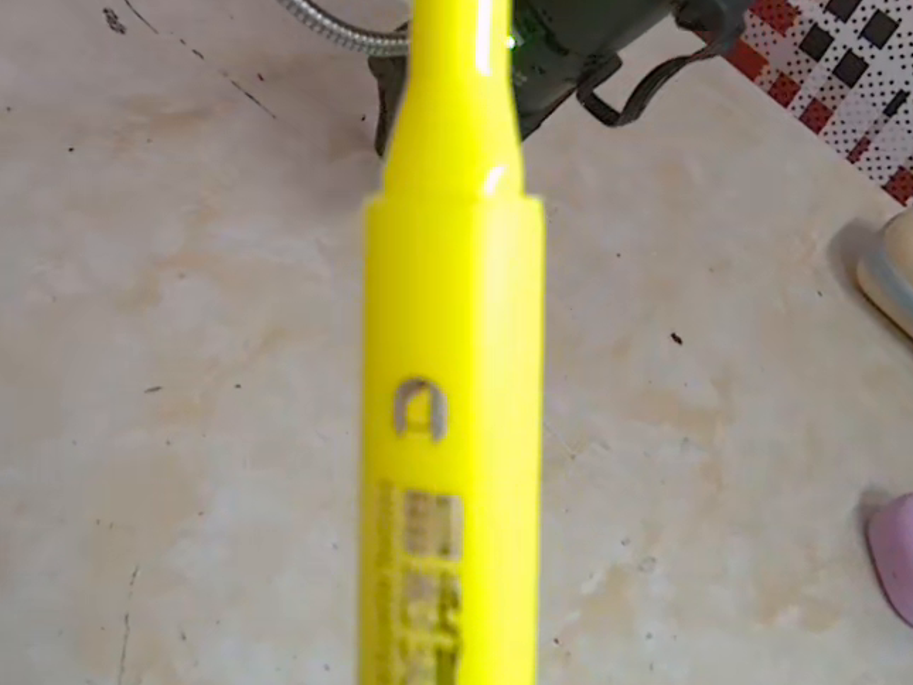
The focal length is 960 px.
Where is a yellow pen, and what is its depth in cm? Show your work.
Position in the image: (452, 224)
Edge pixels: (363, 484), (537, 488)
Apparent size = √((537 − 363)² + (488 − 484)²) = 174 px
Real size ≈ 1.3 cm
Distance from the camera = focal length × real size / apparent size = 960 × 1.3 / 174 = 7.2 cm
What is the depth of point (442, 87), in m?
0.075
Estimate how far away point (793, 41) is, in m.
0.719
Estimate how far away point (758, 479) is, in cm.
46.1
